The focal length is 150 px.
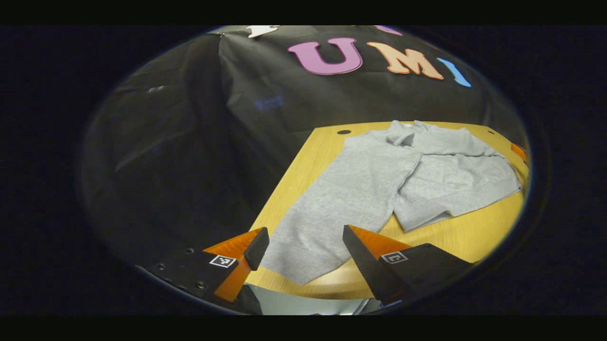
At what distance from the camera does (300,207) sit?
26.5 cm

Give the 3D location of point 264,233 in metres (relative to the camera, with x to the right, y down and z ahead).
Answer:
(-0.040, 0.063, 0.136)

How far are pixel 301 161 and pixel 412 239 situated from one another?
1.226 ft

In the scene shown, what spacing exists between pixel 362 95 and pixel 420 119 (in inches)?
13.46

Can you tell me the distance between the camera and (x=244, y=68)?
52.7 centimetres

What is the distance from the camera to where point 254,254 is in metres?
0.099

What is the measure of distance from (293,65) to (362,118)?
46.7 centimetres

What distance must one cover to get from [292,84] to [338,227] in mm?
726

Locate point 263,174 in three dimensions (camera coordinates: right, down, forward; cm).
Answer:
(-25.2, -1.5, 87.9)

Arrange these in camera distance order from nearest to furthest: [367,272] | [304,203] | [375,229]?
[367,272]
[375,229]
[304,203]

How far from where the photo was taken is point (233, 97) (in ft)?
2.051

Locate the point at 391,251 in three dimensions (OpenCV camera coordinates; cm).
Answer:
(5.7, 5.6, 7.8)

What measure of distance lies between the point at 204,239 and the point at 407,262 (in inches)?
24.69

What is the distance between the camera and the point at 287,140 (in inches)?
31.58

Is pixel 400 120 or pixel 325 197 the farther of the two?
pixel 400 120

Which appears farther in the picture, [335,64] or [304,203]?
[335,64]

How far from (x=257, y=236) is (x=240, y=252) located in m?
0.032

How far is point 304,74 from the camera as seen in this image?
574 millimetres

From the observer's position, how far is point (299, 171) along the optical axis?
0.403m

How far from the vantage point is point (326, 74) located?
0.561 m

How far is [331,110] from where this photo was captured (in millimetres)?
694

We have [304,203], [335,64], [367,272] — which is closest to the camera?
[367,272]

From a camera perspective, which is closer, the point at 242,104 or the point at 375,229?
the point at 375,229
